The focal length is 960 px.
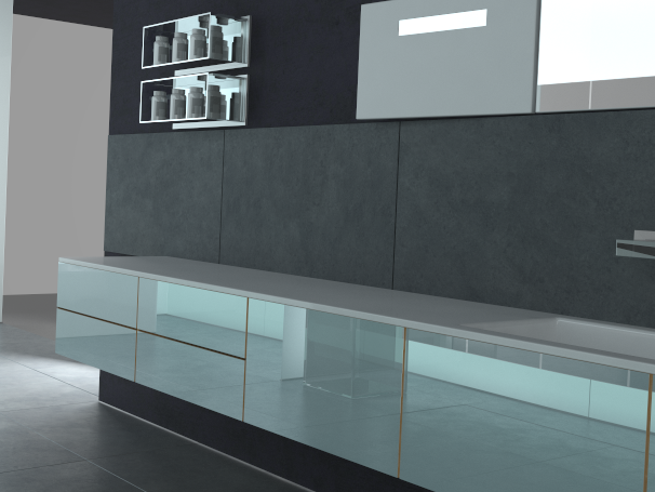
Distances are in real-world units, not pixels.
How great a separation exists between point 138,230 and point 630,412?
161 inches

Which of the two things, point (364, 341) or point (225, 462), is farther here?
point (225, 462)

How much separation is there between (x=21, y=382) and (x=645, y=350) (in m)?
5.13

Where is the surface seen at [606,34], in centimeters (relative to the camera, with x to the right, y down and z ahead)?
(103, -78, 357)

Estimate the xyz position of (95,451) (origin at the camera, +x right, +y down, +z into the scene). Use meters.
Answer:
(-1.32, 1.16, 5.41)

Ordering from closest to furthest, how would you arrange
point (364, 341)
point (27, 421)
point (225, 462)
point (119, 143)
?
point (364, 341)
point (225, 462)
point (27, 421)
point (119, 143)

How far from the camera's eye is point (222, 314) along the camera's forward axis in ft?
13.8

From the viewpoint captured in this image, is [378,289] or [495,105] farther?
[378,289]

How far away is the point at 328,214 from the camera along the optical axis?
478 cm

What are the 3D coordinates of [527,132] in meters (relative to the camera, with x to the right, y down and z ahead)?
(0.80, -0.45, 3.86)

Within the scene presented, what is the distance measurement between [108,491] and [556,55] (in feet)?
9.63

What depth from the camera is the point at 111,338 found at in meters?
4.98

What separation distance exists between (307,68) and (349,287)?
1.22m

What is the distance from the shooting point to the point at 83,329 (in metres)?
5.22

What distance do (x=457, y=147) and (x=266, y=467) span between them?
83.7 inches

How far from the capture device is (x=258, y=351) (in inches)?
158

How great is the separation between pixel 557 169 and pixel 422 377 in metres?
1.04

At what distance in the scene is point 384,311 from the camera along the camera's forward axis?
3.56m

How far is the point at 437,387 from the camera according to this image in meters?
3.25

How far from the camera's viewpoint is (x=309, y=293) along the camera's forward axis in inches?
161

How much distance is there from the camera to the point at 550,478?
2909 mm

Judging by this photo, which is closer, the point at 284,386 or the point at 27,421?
the point at 284,386

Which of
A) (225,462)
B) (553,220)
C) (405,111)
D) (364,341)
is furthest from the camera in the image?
(225,462)
